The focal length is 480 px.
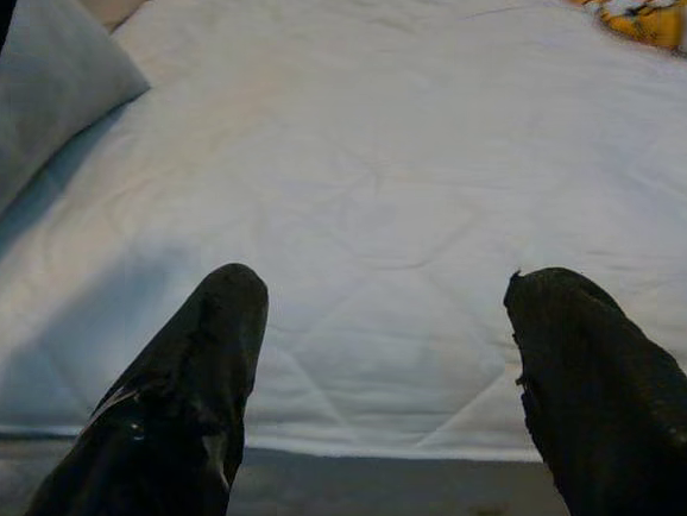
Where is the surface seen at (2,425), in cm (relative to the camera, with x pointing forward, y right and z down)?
(36.9, -25.6, 12.6)

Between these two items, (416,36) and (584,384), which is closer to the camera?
(584,384)

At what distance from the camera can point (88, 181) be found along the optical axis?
487mm

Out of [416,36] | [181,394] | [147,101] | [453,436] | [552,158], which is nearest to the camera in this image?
[181,394]

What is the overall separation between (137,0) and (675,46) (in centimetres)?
89.3

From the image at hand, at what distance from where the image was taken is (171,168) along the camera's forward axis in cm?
49.3

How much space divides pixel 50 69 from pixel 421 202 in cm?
36.5

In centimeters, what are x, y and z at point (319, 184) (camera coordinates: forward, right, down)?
(45.7, -2.3, -6.9)

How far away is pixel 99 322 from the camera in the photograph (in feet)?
1.227

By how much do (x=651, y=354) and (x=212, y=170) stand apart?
0.463 metres

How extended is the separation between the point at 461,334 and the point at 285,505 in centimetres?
22.5

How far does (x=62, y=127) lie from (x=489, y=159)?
41.5 cm

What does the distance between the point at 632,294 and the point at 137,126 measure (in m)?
0.541

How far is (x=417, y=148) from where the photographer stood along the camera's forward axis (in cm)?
49.6

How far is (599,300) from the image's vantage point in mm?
82

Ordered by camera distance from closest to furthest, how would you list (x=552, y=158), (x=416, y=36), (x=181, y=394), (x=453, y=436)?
1. (x=181, y=394)
2. (x=453, y=436)
3. (x=552, y=158)
4. (x=416, y=36)

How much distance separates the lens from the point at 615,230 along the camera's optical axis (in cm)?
39.5

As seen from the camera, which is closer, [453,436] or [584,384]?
[584,384]

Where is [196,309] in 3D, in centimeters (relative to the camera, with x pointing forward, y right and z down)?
(8.1, -2.4, 0.9)

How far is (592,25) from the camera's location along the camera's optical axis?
0.705 m

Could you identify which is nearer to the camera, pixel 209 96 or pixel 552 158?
pixel 552 158

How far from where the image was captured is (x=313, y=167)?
47.8 centimetres

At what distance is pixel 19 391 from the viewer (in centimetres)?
36.3
